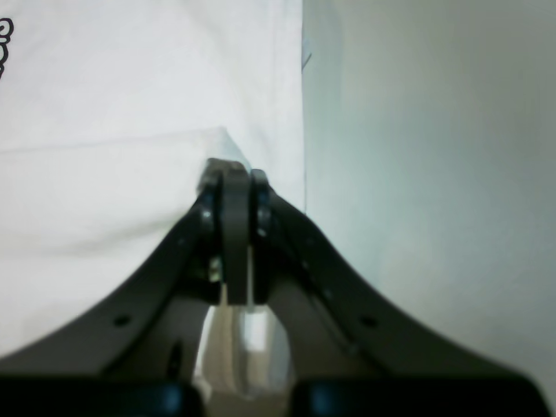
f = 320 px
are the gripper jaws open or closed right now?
closed, or very nearly
Is the straight hem at 296,104 less than 14 inches away from where the picture was taken? (yes/no)
Yes
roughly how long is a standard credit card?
about 8.6 cm
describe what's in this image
A black gripper is reaching down to a piece of white fabric, partly folded over, on a pale grey-green surface.
